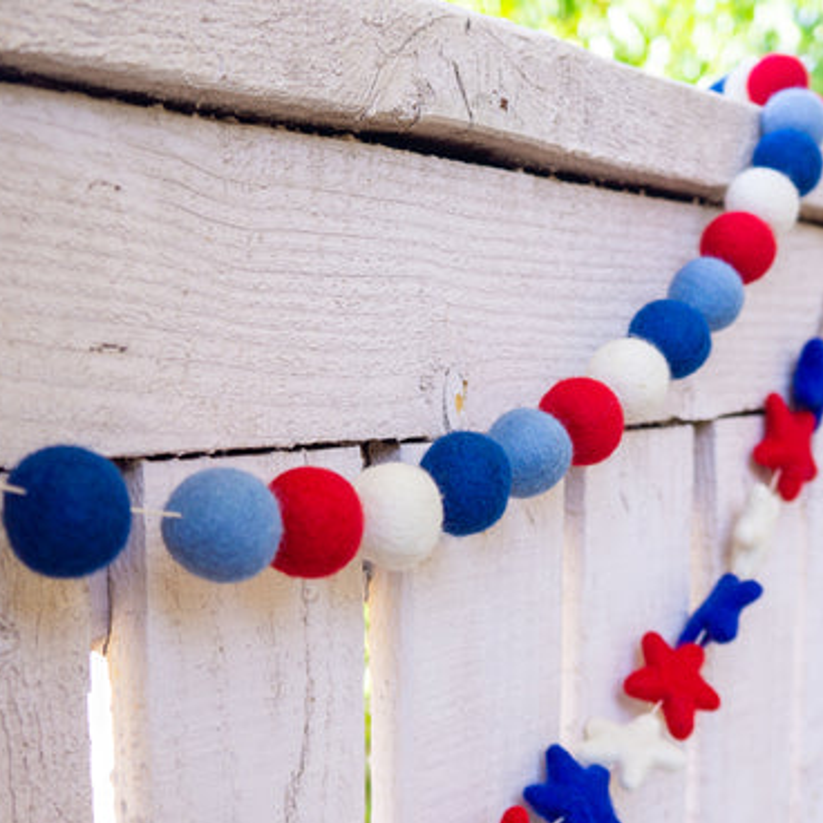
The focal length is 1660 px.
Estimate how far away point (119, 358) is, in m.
0.412
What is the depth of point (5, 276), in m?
0.392
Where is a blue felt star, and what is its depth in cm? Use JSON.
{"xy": [575, 806], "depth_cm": 52.1}
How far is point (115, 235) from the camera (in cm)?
40.8
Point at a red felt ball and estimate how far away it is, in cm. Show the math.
Pixel: (316, 522)
Edges: (314, 466), (318, 575)
Size in pixels = √((318 − 314)² + (575 − 466)²) = 109 px
Real size ≈ 2.8 cm
Depth = focal length × real size ÷ size in pixels = 1660 × 2.8 ÷ 109 = 42.6 cm
